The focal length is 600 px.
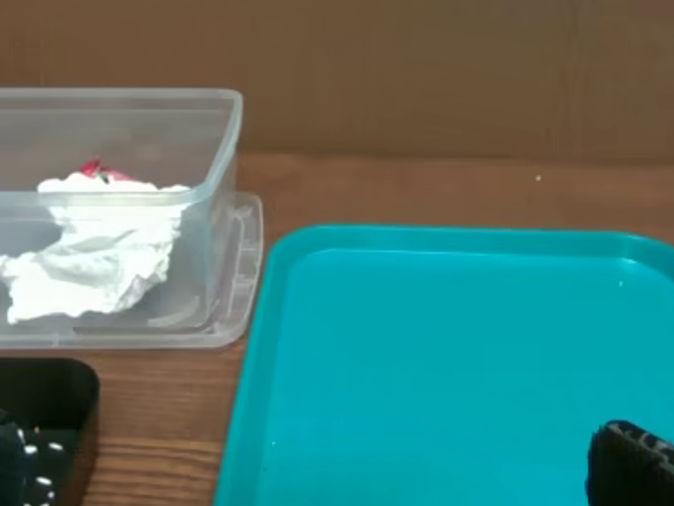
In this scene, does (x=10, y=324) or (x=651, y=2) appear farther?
(x=651, y=2)

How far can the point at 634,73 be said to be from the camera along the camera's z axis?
566 mm

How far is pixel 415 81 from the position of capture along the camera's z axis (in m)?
0.578

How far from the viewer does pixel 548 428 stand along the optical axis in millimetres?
314

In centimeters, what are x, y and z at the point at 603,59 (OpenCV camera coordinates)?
(24.9, -18.1, 55.9)

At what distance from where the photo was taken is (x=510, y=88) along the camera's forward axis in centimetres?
57.7

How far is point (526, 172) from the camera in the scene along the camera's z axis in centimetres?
58.8

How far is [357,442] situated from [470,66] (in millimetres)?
398

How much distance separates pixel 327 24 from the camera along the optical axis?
554 millimetres

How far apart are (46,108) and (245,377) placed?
11.53 inches

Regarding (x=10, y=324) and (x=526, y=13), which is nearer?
(x=10, y=324)

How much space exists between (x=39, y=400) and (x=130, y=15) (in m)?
0.415

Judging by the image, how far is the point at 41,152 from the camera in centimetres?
48.0

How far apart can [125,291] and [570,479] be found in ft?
0.838

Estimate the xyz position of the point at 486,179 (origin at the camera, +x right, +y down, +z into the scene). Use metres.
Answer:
(0.142, -0.070, 0.570)

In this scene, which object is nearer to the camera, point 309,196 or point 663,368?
point 663,368

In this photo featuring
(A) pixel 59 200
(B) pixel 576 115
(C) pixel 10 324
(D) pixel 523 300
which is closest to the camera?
(A) pixel 59 200

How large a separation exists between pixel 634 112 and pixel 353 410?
1.462ft

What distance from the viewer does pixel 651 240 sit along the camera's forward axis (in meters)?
0.445

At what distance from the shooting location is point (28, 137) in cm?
47.1

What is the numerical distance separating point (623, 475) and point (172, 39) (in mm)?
582

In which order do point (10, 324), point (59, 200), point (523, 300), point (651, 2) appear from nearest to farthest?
point (59, 200) → point (10, 324) → point (523, 300) → point (651, 2)

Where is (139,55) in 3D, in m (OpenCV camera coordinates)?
(-0.201, -0.201, 0.588)
